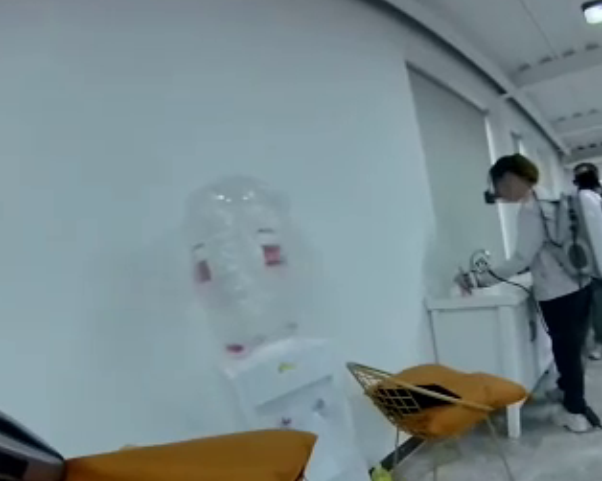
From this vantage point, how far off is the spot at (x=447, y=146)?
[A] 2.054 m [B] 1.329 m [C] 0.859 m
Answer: [A] 2.054 m
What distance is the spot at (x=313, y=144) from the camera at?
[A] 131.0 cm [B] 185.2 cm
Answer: [A] 131.0 cm
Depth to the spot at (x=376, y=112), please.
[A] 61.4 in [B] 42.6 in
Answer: [A] 61.4 in
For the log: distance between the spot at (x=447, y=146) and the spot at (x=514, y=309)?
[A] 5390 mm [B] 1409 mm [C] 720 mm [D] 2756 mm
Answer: [B] 1409 mm
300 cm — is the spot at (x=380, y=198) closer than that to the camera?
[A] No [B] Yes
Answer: [B] Yes
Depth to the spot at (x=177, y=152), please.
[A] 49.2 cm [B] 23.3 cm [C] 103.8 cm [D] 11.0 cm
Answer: [C] 103.8 cm
